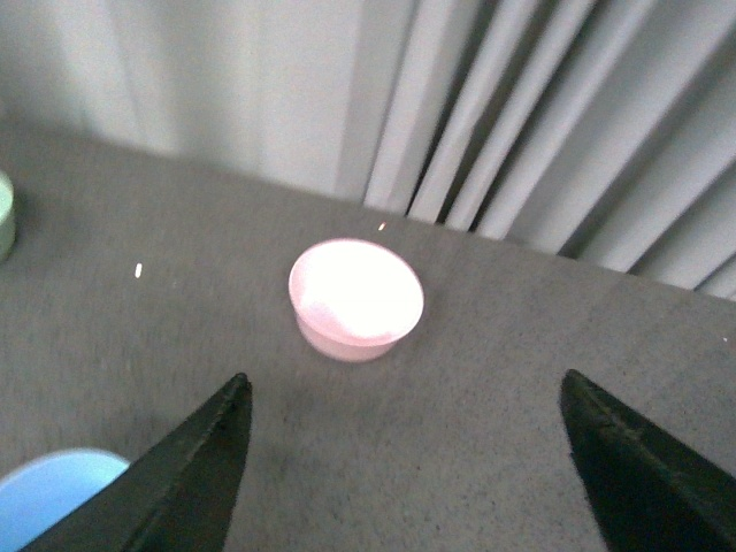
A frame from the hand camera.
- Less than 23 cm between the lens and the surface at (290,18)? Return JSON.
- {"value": false}
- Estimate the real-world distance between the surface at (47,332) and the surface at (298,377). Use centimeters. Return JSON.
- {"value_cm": 20.3}
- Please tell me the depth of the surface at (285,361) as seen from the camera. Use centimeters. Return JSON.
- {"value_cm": 39.4}
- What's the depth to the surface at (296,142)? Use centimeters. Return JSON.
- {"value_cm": 52.3}
